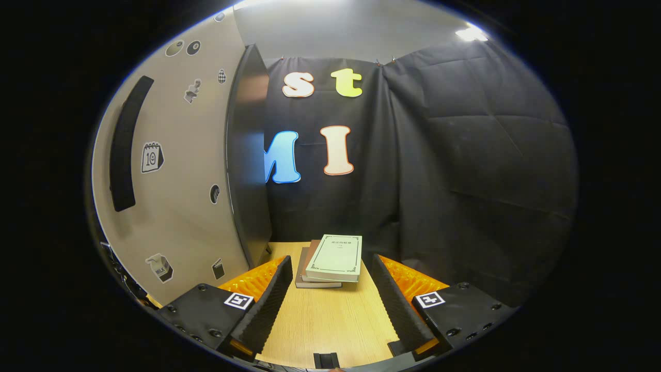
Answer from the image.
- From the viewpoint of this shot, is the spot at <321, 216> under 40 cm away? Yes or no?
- no
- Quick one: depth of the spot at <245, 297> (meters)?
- ~0.063 m
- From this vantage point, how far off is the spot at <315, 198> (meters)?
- ~0.859 m
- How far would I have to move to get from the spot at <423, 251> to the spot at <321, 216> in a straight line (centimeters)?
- ~56.9 cm
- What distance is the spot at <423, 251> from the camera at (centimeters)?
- ~64.9 cm
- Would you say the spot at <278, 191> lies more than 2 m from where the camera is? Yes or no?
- no
